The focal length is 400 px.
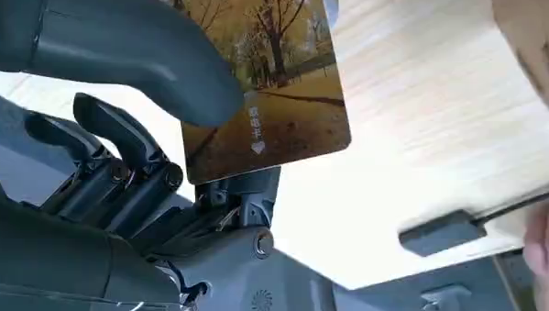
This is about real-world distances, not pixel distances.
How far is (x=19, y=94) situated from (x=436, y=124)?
0.275 metres

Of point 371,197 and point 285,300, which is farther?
point 285,300

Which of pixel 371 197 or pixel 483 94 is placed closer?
pixel 483 94

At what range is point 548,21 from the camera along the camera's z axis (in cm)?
14.4

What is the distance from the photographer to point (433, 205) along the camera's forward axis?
1.283 feet

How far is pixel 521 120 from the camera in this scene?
0.305 m

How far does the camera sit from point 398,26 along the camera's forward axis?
220mm

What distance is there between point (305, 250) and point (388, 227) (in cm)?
9.2

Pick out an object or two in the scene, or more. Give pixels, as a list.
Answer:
- card (269, 86)

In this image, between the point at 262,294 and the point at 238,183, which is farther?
the point at 262,294

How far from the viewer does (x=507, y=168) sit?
1.161 ft

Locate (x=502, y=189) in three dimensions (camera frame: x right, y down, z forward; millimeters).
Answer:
(206, 31, 381)

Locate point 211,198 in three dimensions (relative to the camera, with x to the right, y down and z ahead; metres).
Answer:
(-0.022, 0.015, 0.136)

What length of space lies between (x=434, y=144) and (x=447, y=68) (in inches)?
3.15

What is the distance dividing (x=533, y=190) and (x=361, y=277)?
22.5cm

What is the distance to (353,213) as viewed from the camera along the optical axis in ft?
1.275

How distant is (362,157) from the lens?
31.7 cm

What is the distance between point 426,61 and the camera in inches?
9.61
